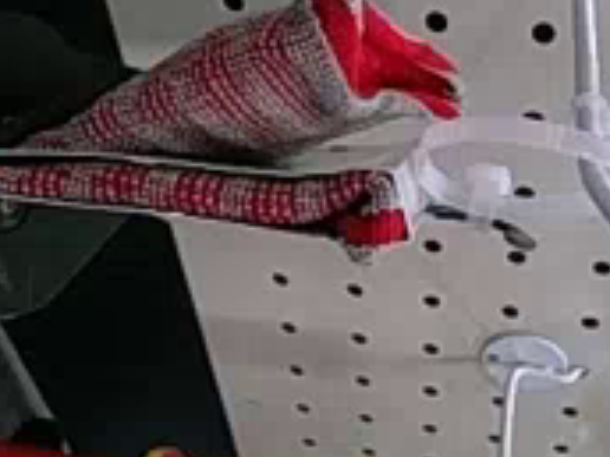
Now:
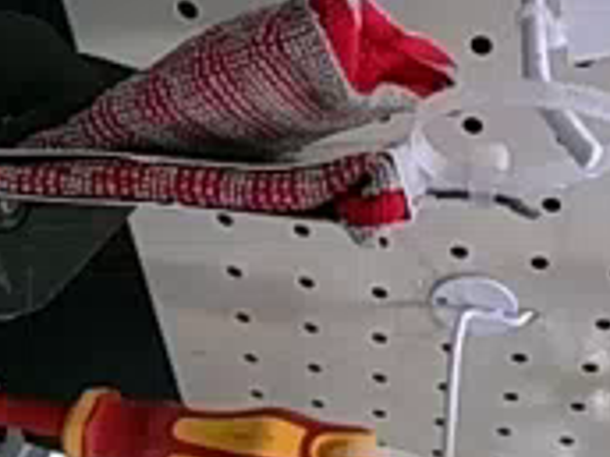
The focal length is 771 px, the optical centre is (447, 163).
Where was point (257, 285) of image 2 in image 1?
[311, 340]
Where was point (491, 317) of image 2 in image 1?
[541, 374]
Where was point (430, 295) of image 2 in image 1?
[482, 352]
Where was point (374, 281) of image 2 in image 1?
[425, 338]
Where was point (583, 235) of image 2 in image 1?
out of view
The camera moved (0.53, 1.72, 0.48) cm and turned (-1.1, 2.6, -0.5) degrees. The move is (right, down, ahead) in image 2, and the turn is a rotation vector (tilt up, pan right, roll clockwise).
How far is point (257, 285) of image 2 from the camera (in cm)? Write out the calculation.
Match in image 1: (311, 340)
Lens distortion: small
Without the rotation = (311, 340) rotated by (1.1, -2.6, 0.5) degrees = (274, 325)
Shift in y = 325 - 285 = 40 px
Pixels from centre = 325 - 163 = 162 px
Depth = (focal length * move down - pixels from centre * move ahead) / shift = (771 * 1.72 - 162 * 0.48) / 40 = (1326.12 - 77.76) / 40 = 1248.36 / 40 = 31.2 cm
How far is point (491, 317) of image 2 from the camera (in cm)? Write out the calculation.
Match in image 1: (541, 374)
Lens distortion: small
Without the rotation = (541, 374) rotated by (1.1, -2.6, 0.5) degrees = (504, 358)
Shift in y = 358 - 317 = 41 px
Pixels from centre = 358 - 163 = 195 px
Depth = (focal length * move down - pixels from centre * move ahead) / shift = (771 * 1.72 - 195 * 0.48) / 41 = (1326.12 - 93.6) / 41 = 1232.52 / 41 = 30.1 cm
